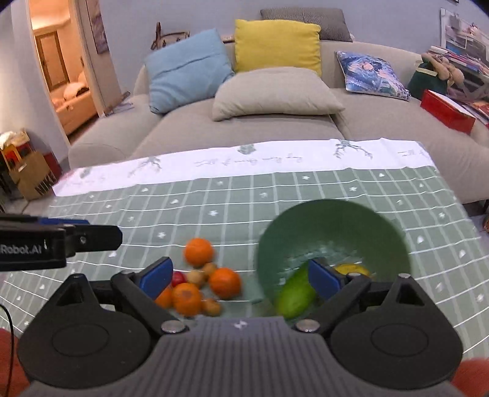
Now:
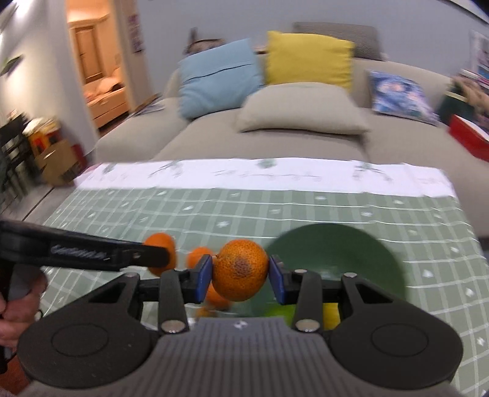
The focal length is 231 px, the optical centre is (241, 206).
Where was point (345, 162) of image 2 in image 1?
[324, 141]
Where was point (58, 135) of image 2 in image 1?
[29, 146]
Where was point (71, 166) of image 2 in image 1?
[46, 177]
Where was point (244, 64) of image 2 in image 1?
[212, 54]
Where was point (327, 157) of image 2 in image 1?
[305, 138]
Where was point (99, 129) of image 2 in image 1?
[68, 136]
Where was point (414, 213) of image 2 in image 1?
[399, 184]
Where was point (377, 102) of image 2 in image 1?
[348, 81]
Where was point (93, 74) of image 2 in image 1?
[57, 81]
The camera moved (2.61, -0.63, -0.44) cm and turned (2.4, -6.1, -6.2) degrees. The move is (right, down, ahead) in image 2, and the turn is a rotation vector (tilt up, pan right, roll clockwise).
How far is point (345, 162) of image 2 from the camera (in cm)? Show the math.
Same point in image 1: (324, 141)
Lens distortion: too large to triangulate
Depth by eye ≈ 57.4 cm
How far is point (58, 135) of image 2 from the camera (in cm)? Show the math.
Same point in image 1: (29, 146)
Lens distortion: too large to triangulate
Depth by eye ≈ 177.3 cm
